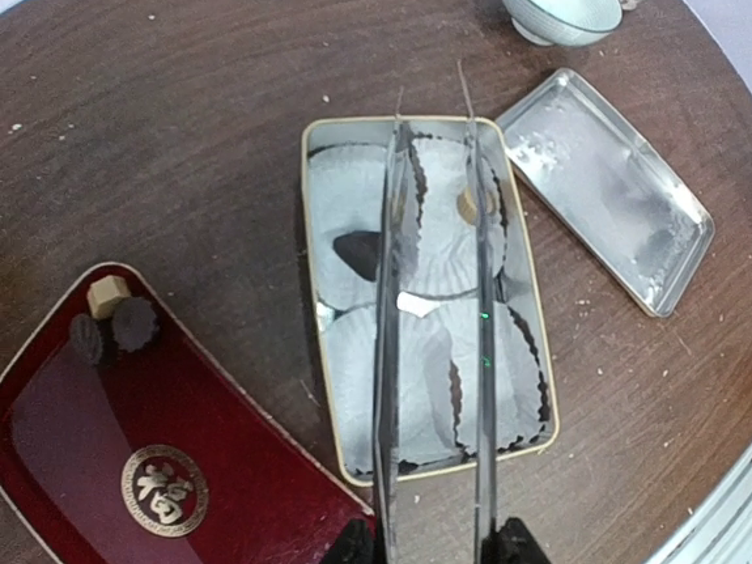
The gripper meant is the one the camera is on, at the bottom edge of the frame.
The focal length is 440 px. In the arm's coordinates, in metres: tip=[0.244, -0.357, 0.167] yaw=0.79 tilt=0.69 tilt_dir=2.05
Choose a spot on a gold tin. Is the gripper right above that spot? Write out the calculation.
Gold tin: at (307, 219)
Where the gripper would land: (369, 462)
Gap right in the picture ≈ -0.039 m
Gap up in the picture ≈ 0.120 m
Picture right, in the arm's axes = (cos(yaw), sin(yaw)) = (cos(0.79), sin(0.79)) = (0.704, 0.710)
Picture up, in the arm's axes = (-sin(yaw), cos(yaw)) = (-0.710, 0.704)
Move = gap right × picture right + gap up × picture up = -0.039 × (0.704, 0.710) + 0.120 × (-0.710, 0.704) = (-0.113, 0.057) m
New position = tip + move = (0.244, -0.357) + (-0.113, 0.057) = (0.131, -0.300) m
Length of the move = √((-0.113)² + 0.057²) = 0.127 m
Lined up (within 0.02 m)? 0.127 ≥ 0.02, so no
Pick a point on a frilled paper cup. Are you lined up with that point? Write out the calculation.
Frilled paper cup: at (438, 245)
Where the gripper would land: (369, 462)
Gap right in the picture ≈ 0.037 m
Gap up in the picture ≈ 0.127 m
Picture right, in the arm's axes = (cos(yaw), sin(yaw)) = (cos(0.79), sin(0.79)) = (0.704, 0.710)
Picture up, in the arm's axes = (-sin(yaw), cos(yaw)) = (-0.710, 0.704)
Move = gap right × picture right + gap up × picture up = 0.037 × (0.704, 0.710) + 0.127 × (-0.710, 0.704) = (-0.064, 0.116) m
New position = tip + move = (0.244, -0.357) + (-0.064, 0.116) = (0.180, -0.241) m
Length of the move = √((-0.064)² + 0.116²) = 0.132 m
Lined up (within 0.02 m)? 0.132 ≥ 0.02, so no
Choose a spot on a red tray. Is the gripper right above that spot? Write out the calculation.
Red tray: at (79, 480)
Where the gripper would land: (369, 462)
Gap right in the picture ≈ -0.180 m
Gap up in the picture ≈ -0.030 m
Picture right, in the arm's axes = (cos(yaw), sin(yaw)) = (cos(0.79), sin(0.79)) = (0.704, 0.710)
Picture up, in the arm's axes = (-sin(yaw), cos(yaw)) = (-0.710, 0.704)
Move = gap right × picture right + gap up × picture up = -0.180 × (0.704, 0.710) + (-0.030) × (-0.710, 0.704) = (-0.105, -0.149) m
New position = tip + move = (0.244, -0.357) + (-0.105, -0.149) = (0.139, -0.506) m
Length of the move = √((-0.105)² + (-0.149)²) = 0.182 m
Lined up (within 0.02 m)? 0.182 ≥ 0.02, so no
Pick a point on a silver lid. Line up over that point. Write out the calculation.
Silver lid: at (615, 194)
Where the gripper would land: (369, 462)
Gap right in the picture ≈ 0.183 m
Gap up in the picture ≈ 0.191 m
Picture right, in the arm's axes = (cos(yaw), sin(yaw)) = (cos(0.79), sin(0.79)) = (0.704, 0.710)
Picture up, in the arm's axes = (-sin(yaw), cos(yaw)) = (-0.710, 0.704)
Move = gap right × picture right + gap up × picture up = 0.183 × (0.704, 0.710) + 0.191 × (-0.710, 0.704) = (-0.007, 0.264) m
New position = tip + move = (0.244, -0.357) + (-0.007, 0.264) = (0.237, -0.093) m
Length of the move = √((-0.007)² + 0.264²) = 0.264 m
Lined up before moving (within 0.02 m)? 0.264 ≥ 0.02, so no
